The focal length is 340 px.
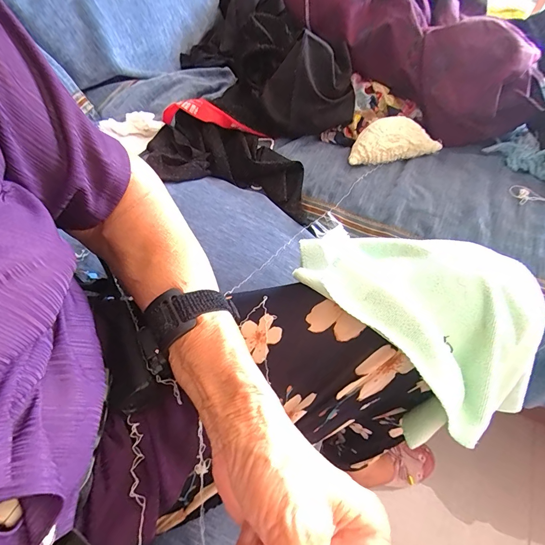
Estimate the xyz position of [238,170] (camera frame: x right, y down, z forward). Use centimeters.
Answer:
(-4.7, -14.2, 48.1)

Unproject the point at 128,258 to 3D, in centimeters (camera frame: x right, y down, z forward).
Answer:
(-11.5, -1.1, 27.5)

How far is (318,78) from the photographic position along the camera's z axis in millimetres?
479

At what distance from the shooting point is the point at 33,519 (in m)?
0.153

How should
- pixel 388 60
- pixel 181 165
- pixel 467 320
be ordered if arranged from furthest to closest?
pixel 388 60
pixel 181 165
pixel 467 320

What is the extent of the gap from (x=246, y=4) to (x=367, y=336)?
711 millimetres

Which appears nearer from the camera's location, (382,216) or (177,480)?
(177,480)

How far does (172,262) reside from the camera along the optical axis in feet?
0.859

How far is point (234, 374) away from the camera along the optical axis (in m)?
0.209

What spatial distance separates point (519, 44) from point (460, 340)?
1.499ft

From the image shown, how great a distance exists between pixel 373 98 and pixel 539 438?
0.683 m

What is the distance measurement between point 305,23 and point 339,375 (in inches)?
22.65

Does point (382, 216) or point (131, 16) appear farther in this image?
point (131, 16)

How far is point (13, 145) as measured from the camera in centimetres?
19.5

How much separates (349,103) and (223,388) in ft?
1.536

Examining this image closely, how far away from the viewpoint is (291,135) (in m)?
0.512

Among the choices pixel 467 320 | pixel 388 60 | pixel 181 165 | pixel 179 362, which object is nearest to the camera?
pixel 179 362

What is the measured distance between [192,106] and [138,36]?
0.261 metres

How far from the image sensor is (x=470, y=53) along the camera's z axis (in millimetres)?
479

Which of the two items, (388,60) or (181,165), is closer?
(181,165)

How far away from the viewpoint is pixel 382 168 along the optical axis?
0.498 metres

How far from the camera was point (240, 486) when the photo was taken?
0.169 m

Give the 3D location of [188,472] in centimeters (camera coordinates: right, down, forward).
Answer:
(-6.3, 15.0, 26.0)
